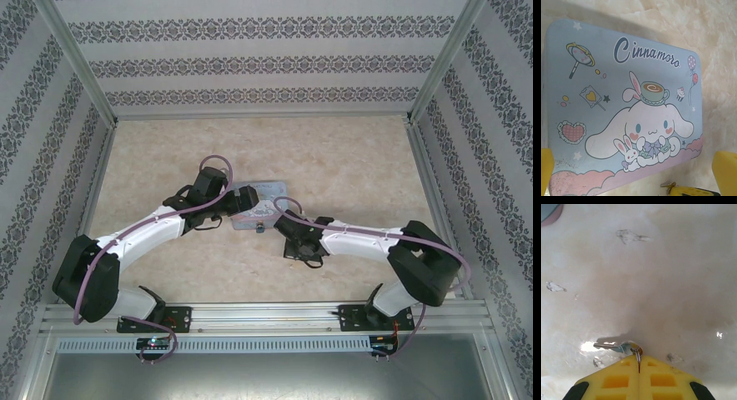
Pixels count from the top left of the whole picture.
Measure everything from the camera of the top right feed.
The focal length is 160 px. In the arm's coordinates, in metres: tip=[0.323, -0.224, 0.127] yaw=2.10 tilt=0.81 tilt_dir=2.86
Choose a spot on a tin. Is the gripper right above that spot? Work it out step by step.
Tin: at (622, 109)
Where the gripper would land: (603, 146)
Error right in the image ≈ 0.017 m
Error up in the image ≈ 0.028 m
Image right, in the arm's axes = (cos(yaw), sin(yaw)) = (cos(2.10), sin(2.10)) = (-0.505, 0.863)
Image up, in the arm's axes = (-sin(yaw), cos(yaw)) = (-0.863, -0.505)
Move = error right × image right + error up × image up = 0.017 × (-0.505, 0.863) + 0.028 × (-0.863, -0.505) = (-0.033, 0.001) m
Goal = tip + move = (0.323, -0.224) + (-0.033, 0.001) = (0.290, -0.223) m
Length of the move = √((-0.033)² + 0.001²) = 0.033 m
Lined up (within 0.02 m)? 0.033 ≥ 0.02, so no
